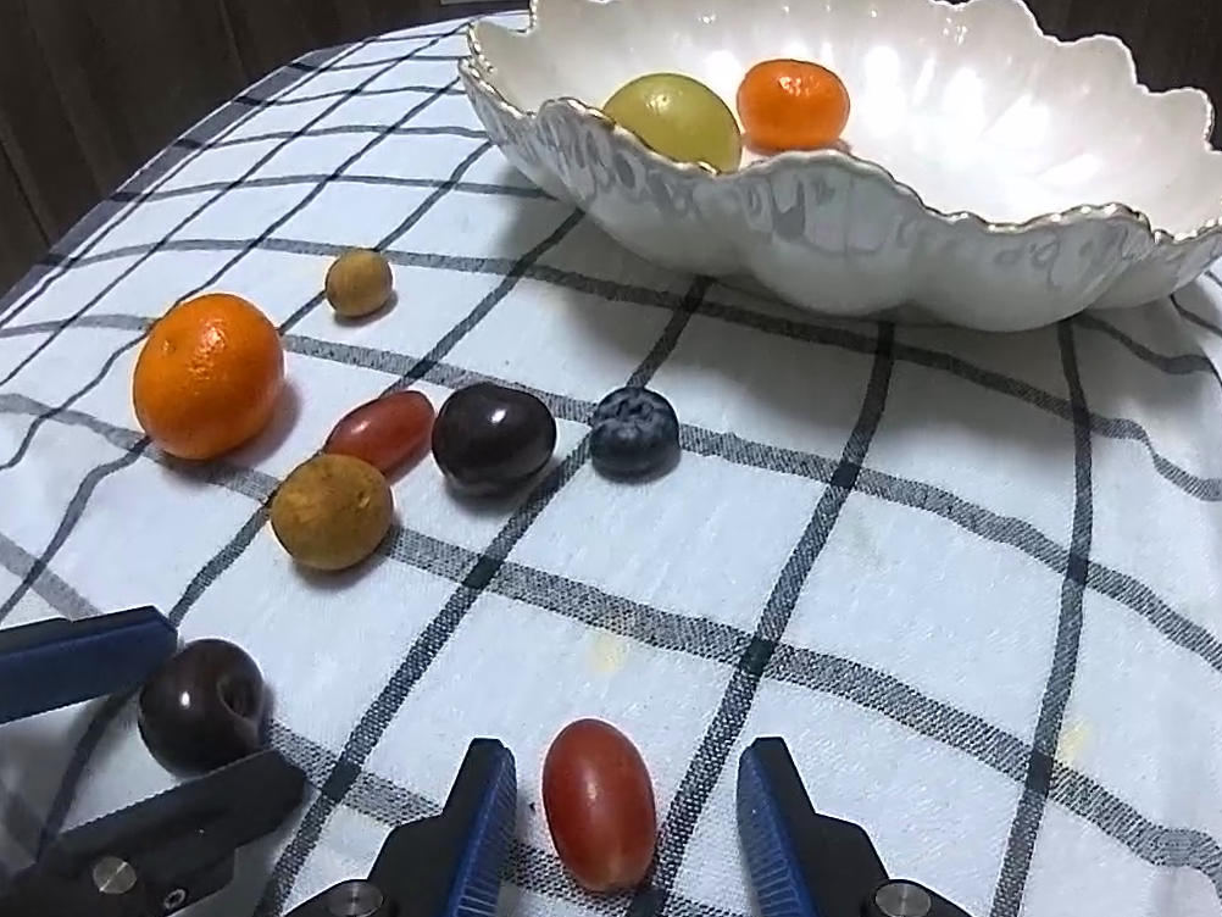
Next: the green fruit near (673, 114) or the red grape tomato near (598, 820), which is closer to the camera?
red grape tomato
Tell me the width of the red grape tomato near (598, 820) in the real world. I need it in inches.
0.7
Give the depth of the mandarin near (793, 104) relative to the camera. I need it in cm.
24.0
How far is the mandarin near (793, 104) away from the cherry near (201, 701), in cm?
27.0
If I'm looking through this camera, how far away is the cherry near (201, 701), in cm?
12.4
